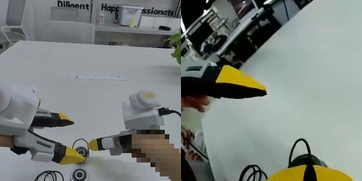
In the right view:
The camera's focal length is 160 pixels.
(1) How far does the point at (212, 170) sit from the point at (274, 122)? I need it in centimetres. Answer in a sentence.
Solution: The distance of the point at (274, 122) from the point at (212, 170) is about 17.5 cm.
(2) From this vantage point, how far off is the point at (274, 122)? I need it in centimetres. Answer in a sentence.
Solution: Seen from the camera, the point at (274, 122) lies at a depth of 25.1 cm.
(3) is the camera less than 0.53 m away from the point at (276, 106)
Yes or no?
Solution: Yes
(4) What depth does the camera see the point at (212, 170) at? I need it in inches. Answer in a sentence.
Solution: The depth of the point at (212, 170) is 11.3 in.
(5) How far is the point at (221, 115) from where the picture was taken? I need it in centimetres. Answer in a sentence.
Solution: The distance between the lens and the point at (221, 115) is 43.2 cm.
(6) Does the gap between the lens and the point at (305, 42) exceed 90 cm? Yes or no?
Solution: No
